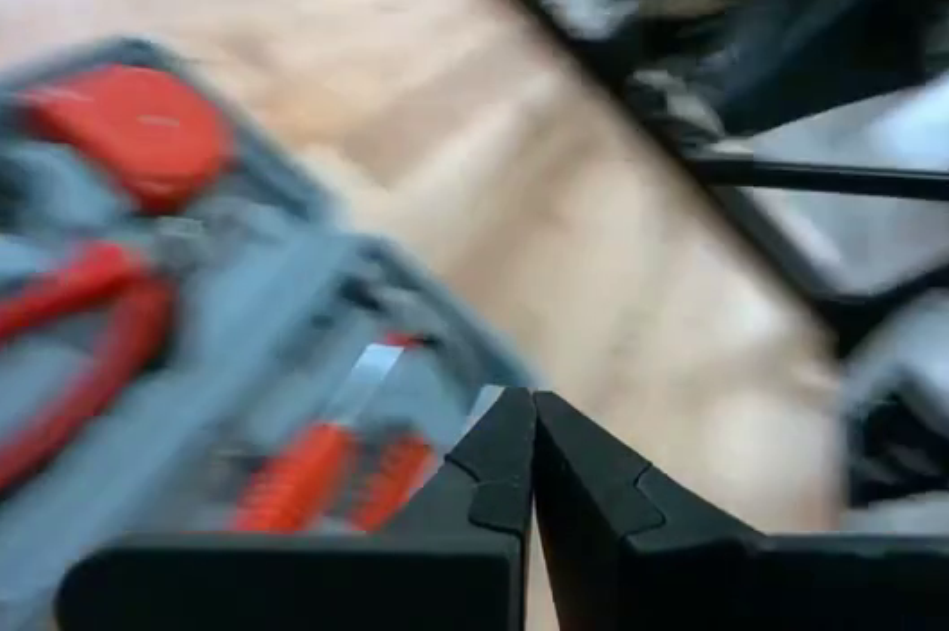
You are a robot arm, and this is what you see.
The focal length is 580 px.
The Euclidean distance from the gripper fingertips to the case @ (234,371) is 0.147 m.
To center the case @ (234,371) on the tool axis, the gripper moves 0.100 m left and 0.040 m down.
